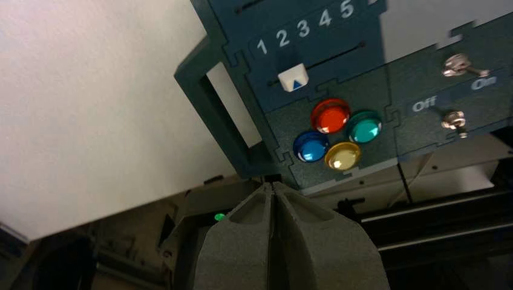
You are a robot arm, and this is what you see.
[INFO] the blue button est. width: 32 millimeters
